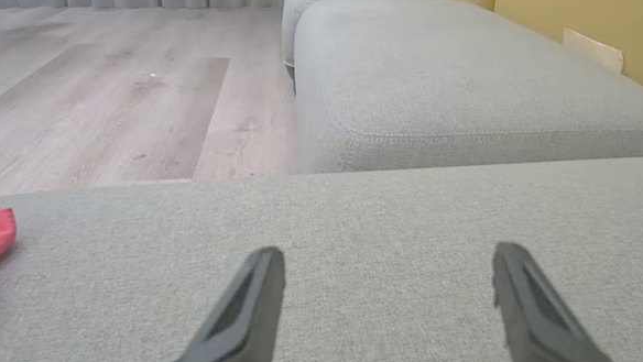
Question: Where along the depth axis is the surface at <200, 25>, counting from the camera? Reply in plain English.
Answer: About 3.14 metres from the camera.

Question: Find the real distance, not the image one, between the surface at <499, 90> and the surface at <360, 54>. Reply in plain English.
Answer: The distance is about 0.28 metres.

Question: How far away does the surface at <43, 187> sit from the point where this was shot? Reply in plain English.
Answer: Its depth is about 1.31 metres.

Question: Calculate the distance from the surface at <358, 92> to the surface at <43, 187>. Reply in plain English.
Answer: Approximately 0.88 metres.

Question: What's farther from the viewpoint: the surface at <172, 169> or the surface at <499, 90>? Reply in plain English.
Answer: The surface at <172, 169> is the more distant one.

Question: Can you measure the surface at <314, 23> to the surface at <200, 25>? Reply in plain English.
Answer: It's about 1.94 metres.

